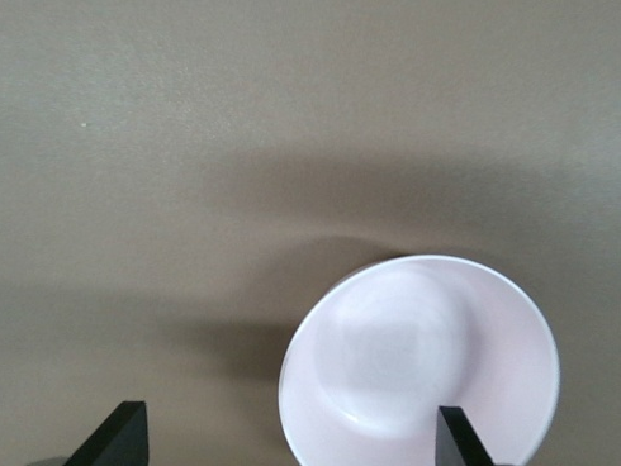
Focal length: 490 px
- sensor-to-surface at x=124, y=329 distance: 23.8 centimetres.
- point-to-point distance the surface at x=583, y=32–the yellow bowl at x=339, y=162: Not visible.
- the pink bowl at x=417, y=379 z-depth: 24.5 centimetres.
